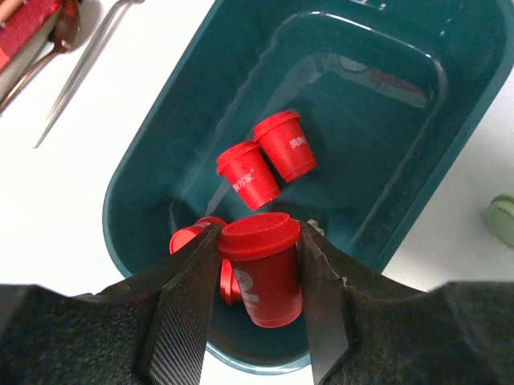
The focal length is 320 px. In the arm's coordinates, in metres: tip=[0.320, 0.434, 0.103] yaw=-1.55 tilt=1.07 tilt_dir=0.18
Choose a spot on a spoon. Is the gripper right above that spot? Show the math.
Spoon: pixel (68, 19)
Going straight down, the gripper lands at: (247, 232)
Gap right in the picture ≈ -0.193 m
Gap up in the picture ≈ 0.200 m
Picture right, in the arm's axes = (cos(yaw), sin(yaw)) = (cos(-1.55), sin(-1.55)) = (0.021, -1.000)
Picture up, in the arm's axes = (-sin(yaw), cos(yaw)) = (1.000, 0.021)
Move = gap right · picture right + gap up · picture up = -0.193 · (0.021, -1.000) + 0.200 · (1.000, 0.021) = (0.196, 0.197) m
Goal = tip + move = (0.320, 0.434) + (0.196, 0.197) = (0.516, 0.631) m
Distance to move = √(0.196² + 0.197²) = 0.278 m
Lined up (within 0.02 m)? 0.278 ≥ 0.02, so no
